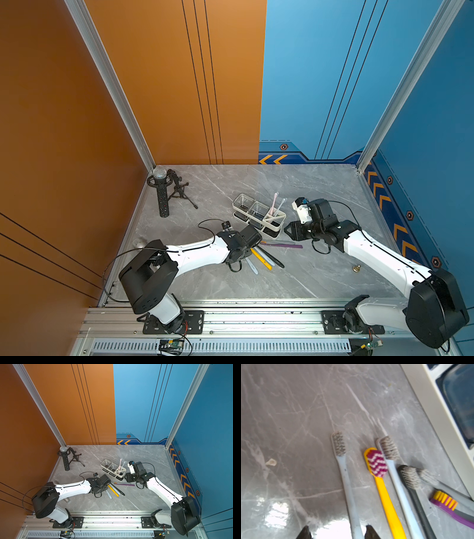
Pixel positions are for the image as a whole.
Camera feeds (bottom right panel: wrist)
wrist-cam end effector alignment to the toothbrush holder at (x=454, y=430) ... Right by 0.11 m and up by 0.06 m
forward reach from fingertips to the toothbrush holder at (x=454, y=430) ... 0.05 m
